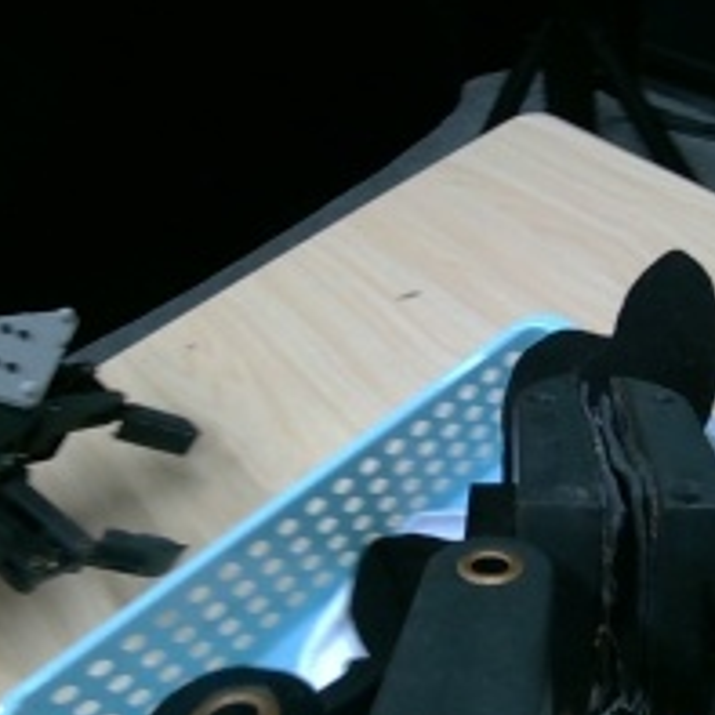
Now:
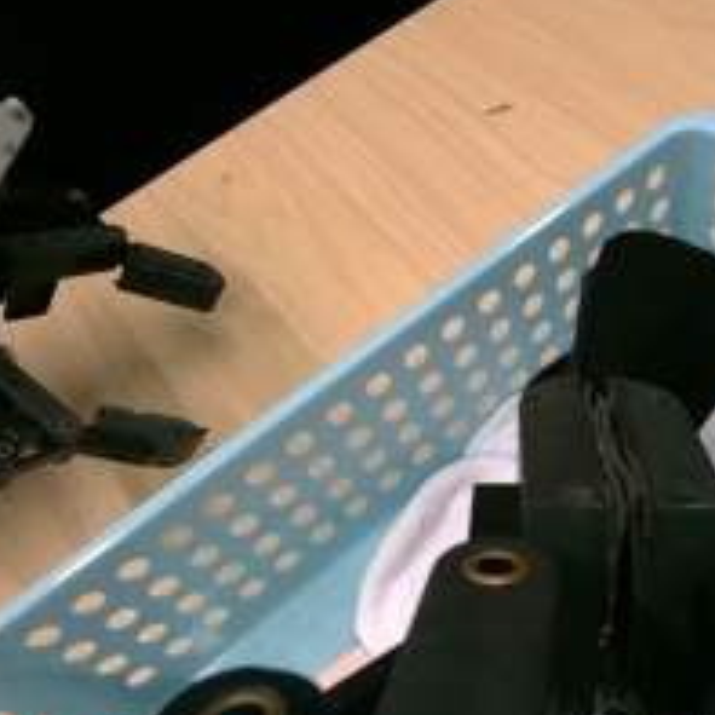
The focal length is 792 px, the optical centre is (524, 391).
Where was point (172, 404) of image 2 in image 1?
[155, 528]
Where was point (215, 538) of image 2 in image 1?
[193, 621]
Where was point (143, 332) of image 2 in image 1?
[126, 473]
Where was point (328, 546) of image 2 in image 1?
[273, 630]
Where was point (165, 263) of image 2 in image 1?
[154, 418]
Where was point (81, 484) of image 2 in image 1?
[70, 595]
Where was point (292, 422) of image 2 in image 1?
[253, 532]
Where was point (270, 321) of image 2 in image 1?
[229, 461]
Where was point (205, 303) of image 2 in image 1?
[181, 448]
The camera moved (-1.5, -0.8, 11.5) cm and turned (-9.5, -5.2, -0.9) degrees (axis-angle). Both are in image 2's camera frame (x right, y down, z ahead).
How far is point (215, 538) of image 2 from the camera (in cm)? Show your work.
Match in image 1: (193, 621)
Lens distortion: small
With the camera's turn undone = (193, 621) rotated by (9.5, 5.2, 0.9) degrees = (281, 475)
Disparity in x = 281 - 215 = 66 px
Pixels from centre = 281 - 524 = -243 px
Depth = (focal length * move right - pixels from centre * move ahead) / disparity = (792 * (-1.5) - (-243) * 11.5) / 66 = (-1188 - (-2794.5)) / 66 = 1606.5 / 66 = 24.3 cm
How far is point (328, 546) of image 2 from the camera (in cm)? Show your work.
Match in image 1: (273, 630)
Lens distortion: small
With the camera's turn undone = (273, 630) rotated by (9.5, 5.2, 0.9) degrees = (355, 485)
Disparity in y = 485 - 546 = -61 px
Pixels from centre = 485 - 391 = 94 px
Depth = (focal length * move down - pixels from centre * move ahead) / disparity = (792 * (-0.8) - 94 * 11.5) / (-61) = (-633.6 - 1081) / (-61) = -1714.6 / (-61) = 28.1 cm
